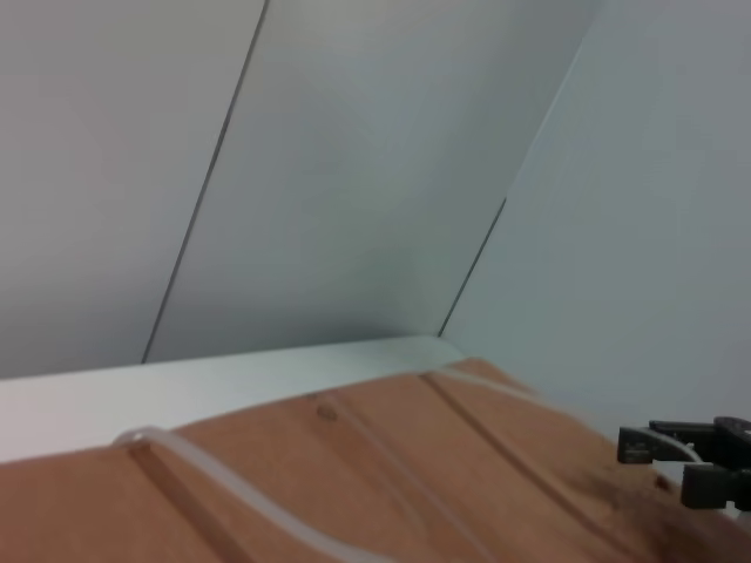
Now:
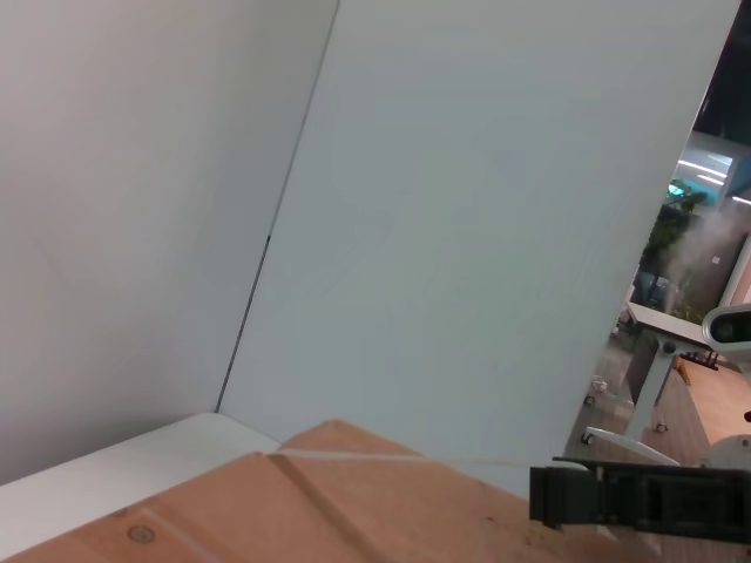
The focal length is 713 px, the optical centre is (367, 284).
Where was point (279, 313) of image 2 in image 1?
[510, 256]
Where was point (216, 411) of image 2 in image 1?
[438, 335]
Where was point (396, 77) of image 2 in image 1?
[671, 32]
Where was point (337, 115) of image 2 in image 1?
[601, 67]
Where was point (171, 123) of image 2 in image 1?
[450, 59]
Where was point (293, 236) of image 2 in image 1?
[536, 183]
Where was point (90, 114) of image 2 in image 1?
[389, 42]
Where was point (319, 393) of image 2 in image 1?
[538, 336]
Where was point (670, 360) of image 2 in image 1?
out of view
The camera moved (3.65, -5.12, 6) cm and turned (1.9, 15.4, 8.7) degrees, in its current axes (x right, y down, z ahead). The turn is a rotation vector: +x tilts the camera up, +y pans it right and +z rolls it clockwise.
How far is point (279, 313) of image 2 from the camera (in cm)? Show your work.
Same point in image 1: (510, 256)
Lens distortion: small
With the camera's turn undone = (510, 256) rotated by (-1.9, -15.4, -8.7) degrees = (313, 273)
Parallax in y = 273 − 313 = -40 px
Pixels from centre = 273 − 284 = -11 px
Depth = (focal length × move down − pixels from centre × move ahead) / parallax = (713 × (-5.12) − (-11) × 6) / (-40) = (-3650.56 − (-66)) / (-40) = -3584.56 / (-40) = 89.6 cm
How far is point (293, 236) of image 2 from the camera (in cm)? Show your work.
Same point in image 1: (536, 183)
Lens distortion: small
With the camera's turn undone = (536, 183) rotated by (-1.9, -15.4, -8.7) degrees = (327, 200)
Parallax in y = 200 − 236 = -36 px
Pixels from centre = 200 − 284 = -84 px
Depth = (focal length × move down − pixels from centre × move ahead) / parallax = (713 × (-5.12) − (-84) × 6) / (-36) = (-3650.56 − (-504)) / (-36) = -3146.56 / (-36) = 87.4 cm
